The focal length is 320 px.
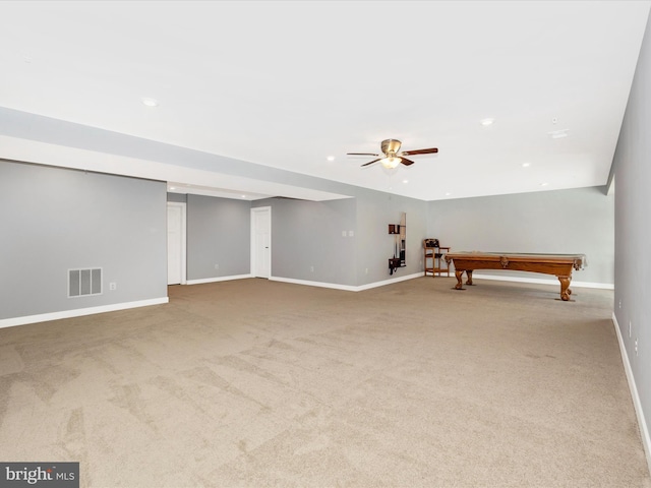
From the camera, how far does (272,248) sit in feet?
29.3

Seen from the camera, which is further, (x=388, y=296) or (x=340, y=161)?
(x=388, y=296)

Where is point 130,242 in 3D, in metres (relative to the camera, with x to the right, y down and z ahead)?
(-3.30, -0.03, 5.45)

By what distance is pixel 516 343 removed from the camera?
3.64 meters

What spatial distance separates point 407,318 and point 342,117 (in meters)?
3.02

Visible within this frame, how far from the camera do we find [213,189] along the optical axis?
7441 millimetres

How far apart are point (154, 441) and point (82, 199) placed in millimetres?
4504

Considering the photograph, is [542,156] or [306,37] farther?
[542,156]

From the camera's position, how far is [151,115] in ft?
10.3

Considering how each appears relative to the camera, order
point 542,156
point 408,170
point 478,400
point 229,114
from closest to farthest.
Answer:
1. point 478,400
2. point 229,114
3. point 542,156
4. point 408,170

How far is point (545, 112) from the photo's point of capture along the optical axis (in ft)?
10.1

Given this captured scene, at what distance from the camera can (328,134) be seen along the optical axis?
370cm

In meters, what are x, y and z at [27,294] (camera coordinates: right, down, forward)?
(-4.11, 0.69, 4.44)

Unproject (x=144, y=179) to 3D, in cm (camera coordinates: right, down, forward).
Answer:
(-315, -113, 562)

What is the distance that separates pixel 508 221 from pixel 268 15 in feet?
29.1

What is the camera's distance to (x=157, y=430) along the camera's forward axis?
77.9 inches

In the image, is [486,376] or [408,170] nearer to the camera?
[486,376]

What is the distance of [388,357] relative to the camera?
3.21 m

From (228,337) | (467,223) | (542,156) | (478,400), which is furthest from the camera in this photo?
(467,223)

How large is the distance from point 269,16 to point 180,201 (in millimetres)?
7187

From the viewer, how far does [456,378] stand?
107 inches

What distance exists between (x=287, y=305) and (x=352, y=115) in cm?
353

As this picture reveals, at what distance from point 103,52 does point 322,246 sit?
237 inches
